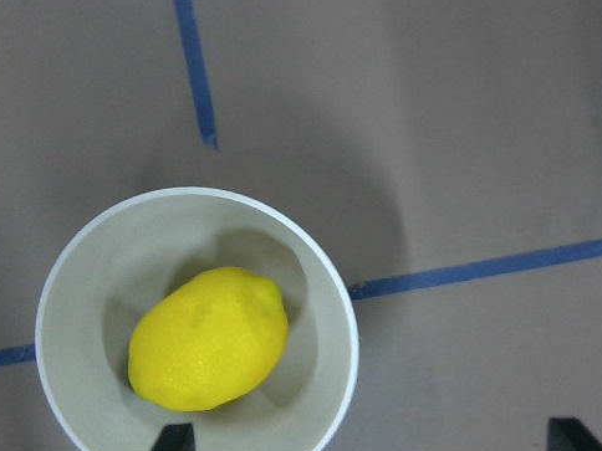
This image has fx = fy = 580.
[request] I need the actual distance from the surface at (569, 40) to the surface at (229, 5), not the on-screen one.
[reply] 182 mm.
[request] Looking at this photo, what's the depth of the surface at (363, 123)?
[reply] 317 mm.
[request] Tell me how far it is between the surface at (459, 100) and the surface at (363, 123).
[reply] 53 mm.
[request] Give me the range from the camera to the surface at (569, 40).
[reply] 301 mm.
